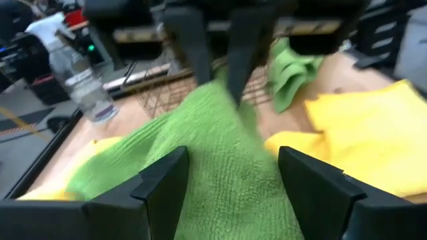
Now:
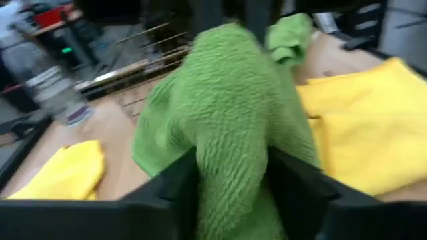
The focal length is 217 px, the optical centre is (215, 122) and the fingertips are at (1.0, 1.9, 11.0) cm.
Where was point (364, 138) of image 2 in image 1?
[365, 154]
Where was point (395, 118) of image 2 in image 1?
[394, 138]
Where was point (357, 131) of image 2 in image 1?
[358, 147]
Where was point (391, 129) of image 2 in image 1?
[390, 147]
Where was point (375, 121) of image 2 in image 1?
[375, 139]
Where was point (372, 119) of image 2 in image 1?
[372, 138]
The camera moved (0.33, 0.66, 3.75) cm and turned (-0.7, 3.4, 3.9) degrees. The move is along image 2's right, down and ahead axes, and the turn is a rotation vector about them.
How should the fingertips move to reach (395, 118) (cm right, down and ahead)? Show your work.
Match in image 1: (394, 138)
Lens distortion: small
Without the rotation = (394, 138) rotated by (0.7, -3.4, -3.9) degrees = (374, 123)
Parallax in x = 374 - 395 = -21 px
Pixels from centre = 374 - 215 = 159 px
Depth = (focal length * move right - pixels from centre * move ahead) / parallax = (217 * 0.33 - 159 * 3.75) / (-21) = (71.61 - 596.25) / (-21) = -524.64 / (-21) = 25.0 cm
Right of the camera ~ 21.1 cm
Down from the camera ~ -0.5 cm
Offset = (right, down, depth) - fingertips = (21.1, -0.5, 25.0) - (1.0, 1.9, 11.0) = (20.1, -2.4, 14.0) cm
Would closing now pinch that exact spot? no
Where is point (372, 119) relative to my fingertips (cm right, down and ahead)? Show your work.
Match in image 1: (372, 138)
Lens distortion: small
Without the rotation = (372, 138) rotated by (0.7, -3.4, -3.9) degrees = (354, 125)
Parallax in x = 354 - 372 = -18 px
Pixels from centre = 354 - 215 = 139 px
Depth = (focal length * move right - pixels from centre * move ahead) / parallax = (217 * 0.33 - 139 * 3.75) / (-18) = (71.61 - 521.25) / (-18) = -449.64 / (-18) = 25.0 cm
Right of the camera ~ 18.4 cm
Down from the camera ~ -0.3 cm
Offset = (right, down, depth) - fingertips = (18.4, -0.3, 25.0) - (1.0, 1.9, 11.0) = (17.4, -2.2, 14.0) cm
Would closing now pinch that exact spot? no
